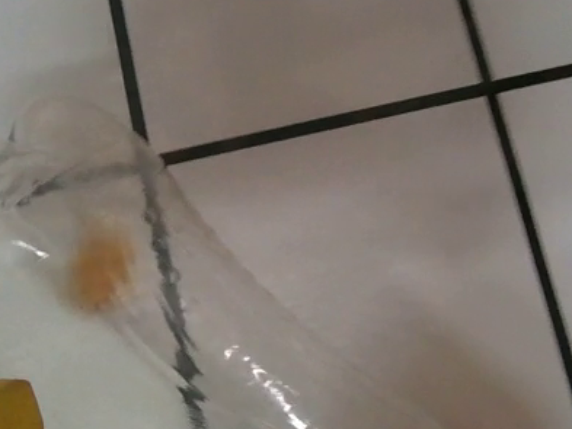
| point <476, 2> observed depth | 16.5 cm |
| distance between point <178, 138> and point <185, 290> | 4.2 cm |
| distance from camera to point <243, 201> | 15.8 cm |
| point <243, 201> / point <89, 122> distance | 4.9 cm |
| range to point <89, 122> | 16.1 cm |
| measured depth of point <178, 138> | 16.0 cm |
